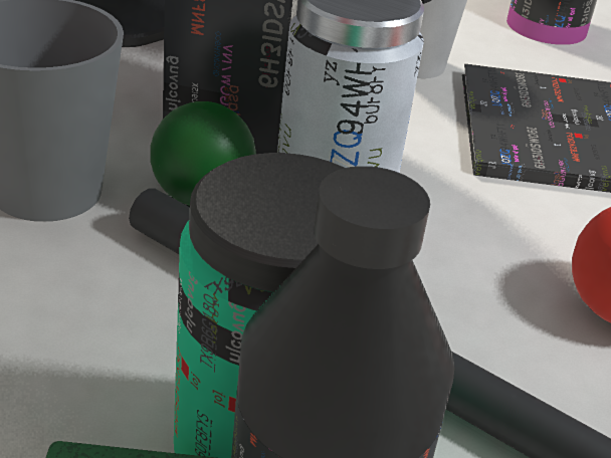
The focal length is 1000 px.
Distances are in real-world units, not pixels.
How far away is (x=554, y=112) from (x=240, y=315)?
42.2 cm

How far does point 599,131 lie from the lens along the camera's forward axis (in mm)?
685

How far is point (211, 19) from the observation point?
58.4 cm

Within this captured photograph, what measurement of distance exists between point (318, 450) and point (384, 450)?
0.061 ft

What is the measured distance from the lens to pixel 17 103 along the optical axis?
0.50 meters

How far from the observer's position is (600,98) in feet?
2.38

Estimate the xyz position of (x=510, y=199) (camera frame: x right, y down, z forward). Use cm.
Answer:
(12.7, -1.8, 62.1)

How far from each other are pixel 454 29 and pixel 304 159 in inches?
14.98

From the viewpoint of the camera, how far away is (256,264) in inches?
13.06

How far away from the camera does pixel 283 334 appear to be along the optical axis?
0.28 meters

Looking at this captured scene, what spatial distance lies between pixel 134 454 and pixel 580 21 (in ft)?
1.89

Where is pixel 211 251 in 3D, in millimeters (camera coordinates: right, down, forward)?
(-32, 8, 341)

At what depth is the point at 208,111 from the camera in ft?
1.81

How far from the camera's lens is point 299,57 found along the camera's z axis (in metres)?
0.52

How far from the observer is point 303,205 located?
0.36 meters

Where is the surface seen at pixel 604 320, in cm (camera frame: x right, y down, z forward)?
(15.9, 4.9, 53.3)
